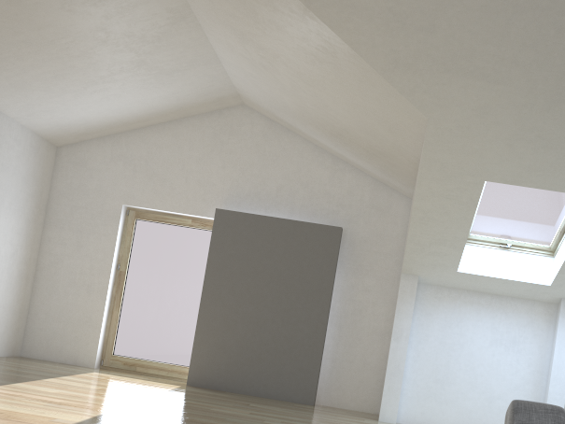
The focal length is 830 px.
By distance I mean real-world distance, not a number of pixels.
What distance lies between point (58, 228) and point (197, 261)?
6.06 ft

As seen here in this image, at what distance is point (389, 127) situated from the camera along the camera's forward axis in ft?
26.1

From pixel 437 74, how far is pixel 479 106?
0.49 metres

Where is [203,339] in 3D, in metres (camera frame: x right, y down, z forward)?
(-0.99, 1.59, 10.31)

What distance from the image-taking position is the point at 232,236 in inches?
412

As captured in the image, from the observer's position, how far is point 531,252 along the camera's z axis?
910cm

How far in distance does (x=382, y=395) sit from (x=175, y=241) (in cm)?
353

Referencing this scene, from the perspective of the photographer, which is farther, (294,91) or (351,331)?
(351,331)

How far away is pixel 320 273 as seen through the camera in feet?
33.7

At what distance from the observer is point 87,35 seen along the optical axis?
8273mm

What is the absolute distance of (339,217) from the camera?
10.7 meters

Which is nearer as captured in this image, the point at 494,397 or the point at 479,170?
the point at 479,170

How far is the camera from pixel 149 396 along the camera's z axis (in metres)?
8.11

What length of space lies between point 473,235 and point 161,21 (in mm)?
3979

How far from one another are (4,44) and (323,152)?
4197mm

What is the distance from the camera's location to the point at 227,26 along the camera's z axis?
7.99 metres

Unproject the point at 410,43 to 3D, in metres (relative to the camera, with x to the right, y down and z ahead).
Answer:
(0.96, -1.25, 6.29)

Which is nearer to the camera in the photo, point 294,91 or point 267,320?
point 294,91

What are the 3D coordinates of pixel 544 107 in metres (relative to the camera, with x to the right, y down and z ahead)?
(2.08, -0.83, 6.57)

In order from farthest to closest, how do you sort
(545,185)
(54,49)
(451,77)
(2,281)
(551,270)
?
(2,281), (551,270), (54,49), (545,185), (451,77)

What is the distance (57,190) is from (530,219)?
6.11 metres

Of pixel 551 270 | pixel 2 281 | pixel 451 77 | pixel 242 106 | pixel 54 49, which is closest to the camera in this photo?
pixel 451 77

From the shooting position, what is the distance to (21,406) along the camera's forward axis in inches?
234
